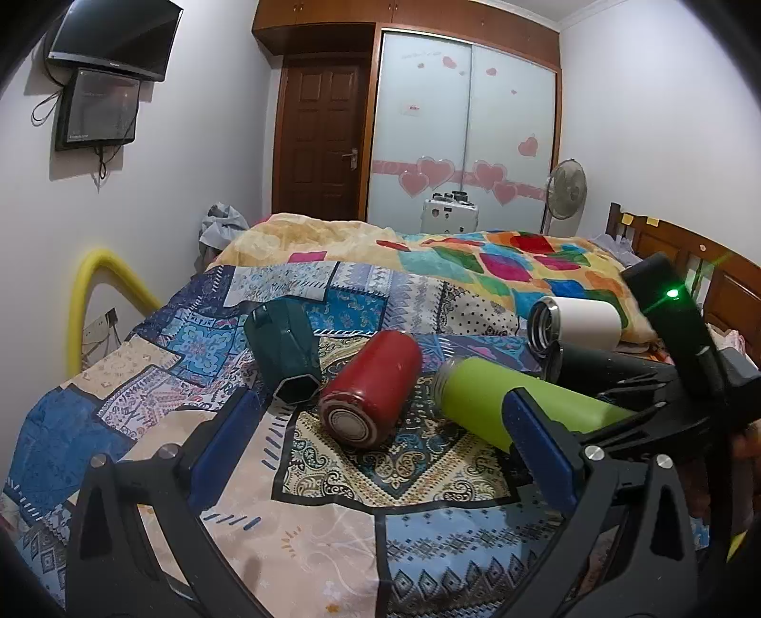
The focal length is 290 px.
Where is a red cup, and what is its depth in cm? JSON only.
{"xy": [373, 392], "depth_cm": 20.3}
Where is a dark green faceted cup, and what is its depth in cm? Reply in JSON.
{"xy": [283, 353], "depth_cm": 24.4}
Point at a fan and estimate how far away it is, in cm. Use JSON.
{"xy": [568, 183], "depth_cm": 149.6}
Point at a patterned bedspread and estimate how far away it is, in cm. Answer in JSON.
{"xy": [333, 523], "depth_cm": 14.5}
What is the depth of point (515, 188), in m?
2.01
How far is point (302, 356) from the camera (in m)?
0.25
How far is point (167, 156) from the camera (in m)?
1.04
